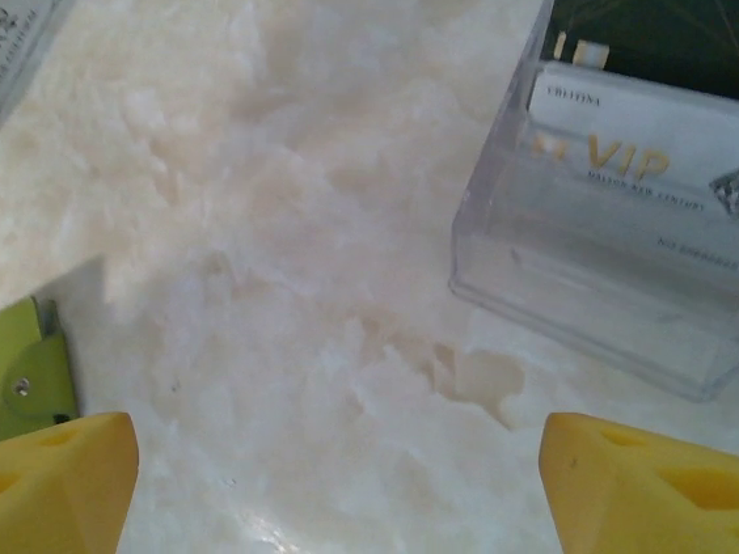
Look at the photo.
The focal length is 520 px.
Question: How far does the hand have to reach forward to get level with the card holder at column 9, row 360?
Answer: roughly 0.168 m

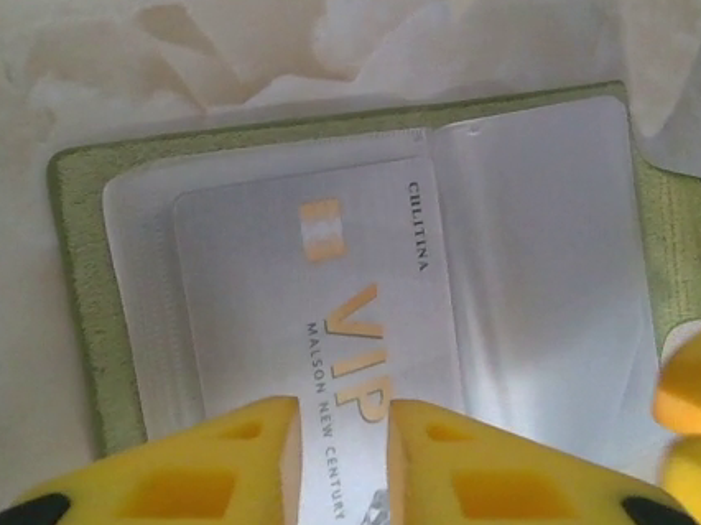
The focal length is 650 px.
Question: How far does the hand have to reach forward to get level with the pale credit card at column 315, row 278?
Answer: roughly 0.037 m

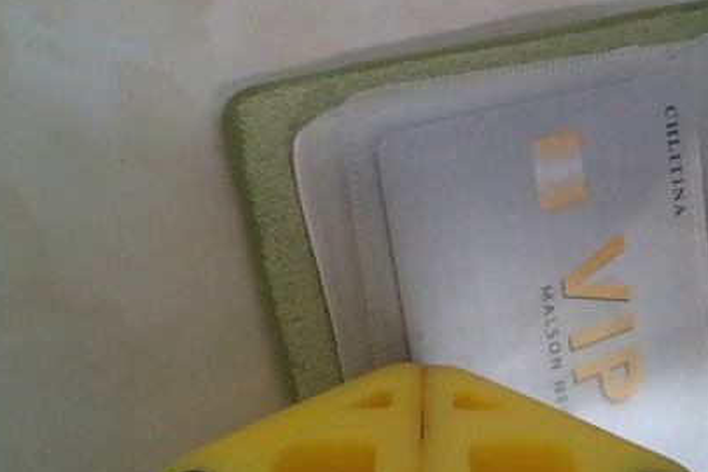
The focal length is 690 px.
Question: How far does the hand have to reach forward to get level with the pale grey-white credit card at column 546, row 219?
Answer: roughly 0.017 m

